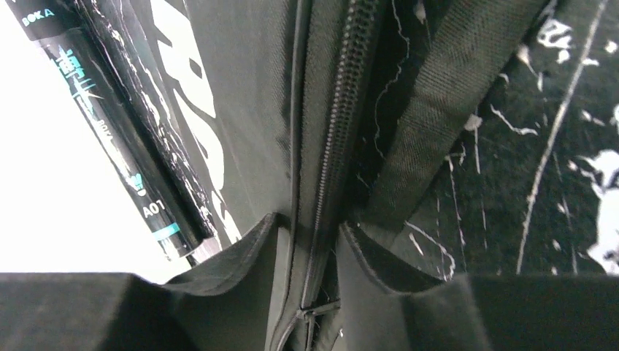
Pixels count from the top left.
Q1. In terms of depth, which comes first from the camera: the point at (34, 171) or the point at (453, 50)?
A1. The point at (453, 50).

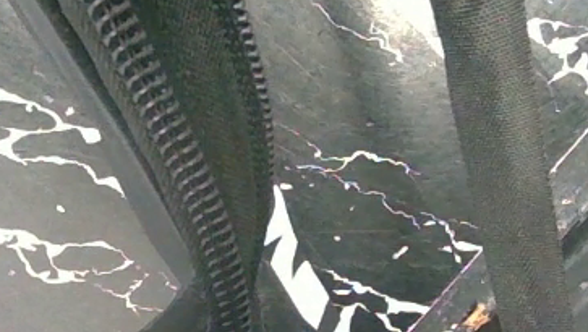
Q2. In terms of depth, which comes first from the camera: the point at (480, 259) or the point at (253, 306)?
A2. The point at (253, 306).

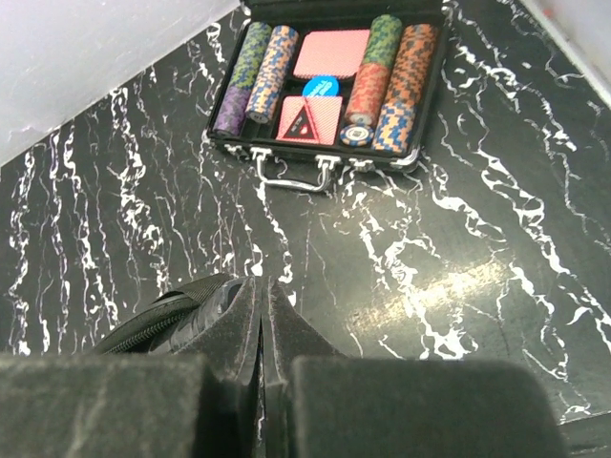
Q3. In terms of depth, which comes first from the camera: the point at (325, 100) or the point at (202, 151)?
A3. The point at (325, 100).

